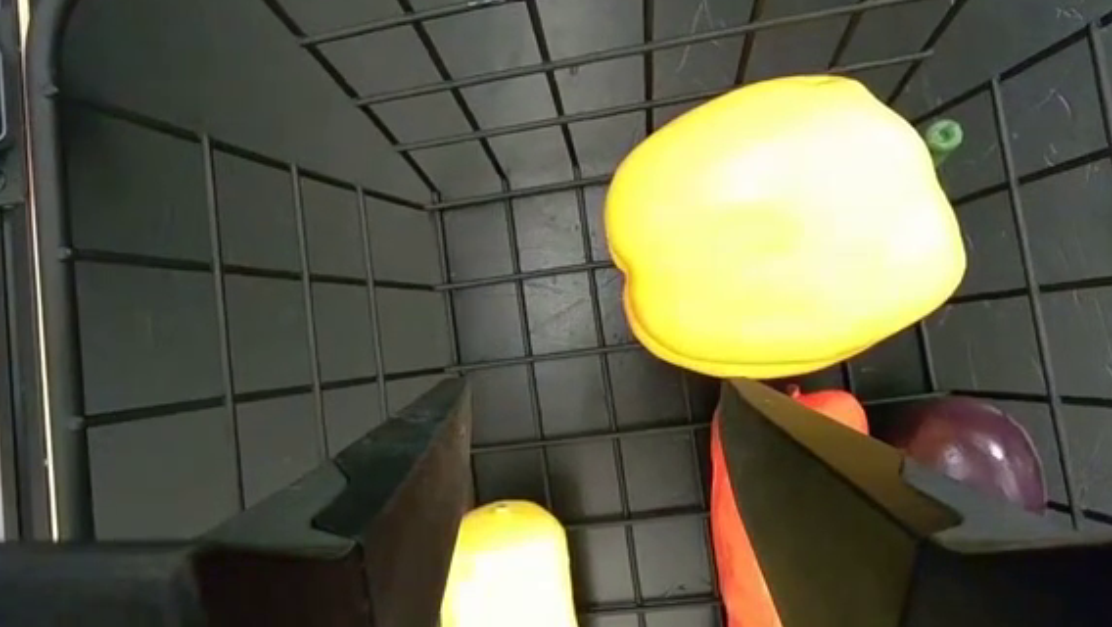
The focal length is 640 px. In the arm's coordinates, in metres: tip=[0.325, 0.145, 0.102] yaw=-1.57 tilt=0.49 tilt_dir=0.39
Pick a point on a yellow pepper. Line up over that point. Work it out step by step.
Yellow pepper: at (786, 220)
Spot straight below the gripper: (646, 386)
Error right in the image ≈ 0.034 m
Error up in the image ≈ 0.039 m
Image right, in the arm's axes = (cos(yaw), sin(yaw)) = (cos(-1.57), sin(-1.57)) = (0.001, -1.000)
Image up, in the arm's axes = (-sin(yaw), cos(yaw)) = (1.000, 0.001)
Move = error right × image right + error up × image up = 0.034 × (0.001, -1.000) + 0.039 × (1.000, 0.001) = (0.039, -0.034) m
New position = tip + move = (0.325, 0.145) + (0.039, -0.034) = (0.364, 0.111) m
Distance to move = √(0.039² + (-0.034)²) = 0.052 m
Lined up to begin with (within 0.02 m)? 0.052 ≥ 0.02, so no
